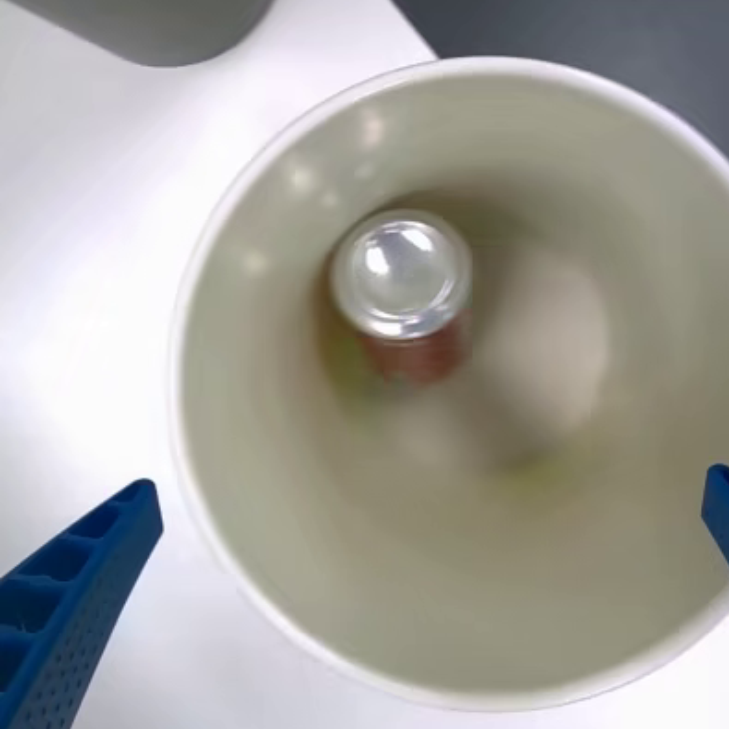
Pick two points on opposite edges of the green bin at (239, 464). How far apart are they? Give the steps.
Real size ≈ 20.4 cm
Opposite edges: (330, 652), (654, 106)
Size in the image = √((654 − 330)² + (652 − 106)²) = 635 px
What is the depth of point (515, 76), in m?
0.233
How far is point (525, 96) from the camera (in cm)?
24.7
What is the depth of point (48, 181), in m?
0.505
